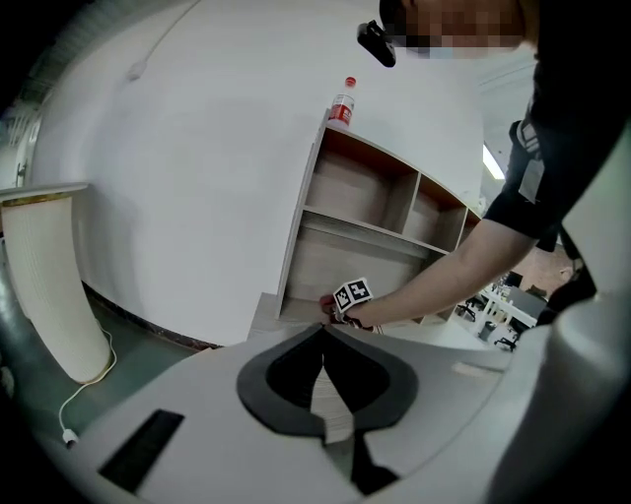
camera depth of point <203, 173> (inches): 15.3
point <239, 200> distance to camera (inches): 17.1
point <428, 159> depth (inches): 19.5
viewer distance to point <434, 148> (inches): 19.1
